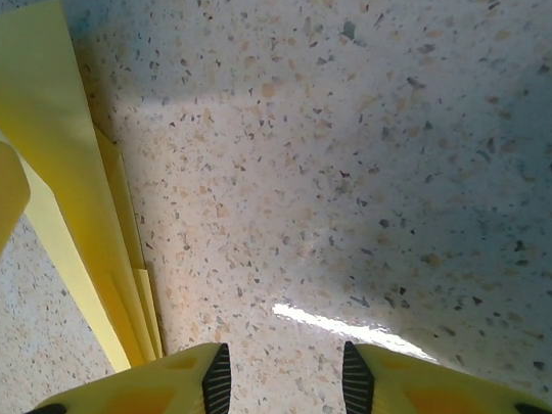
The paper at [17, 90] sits 5.3 inches from the gripper's fingertips.
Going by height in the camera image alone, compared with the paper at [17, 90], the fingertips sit lower.
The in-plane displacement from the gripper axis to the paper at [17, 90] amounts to 3.8 inches to the left and 1.9 inches up.
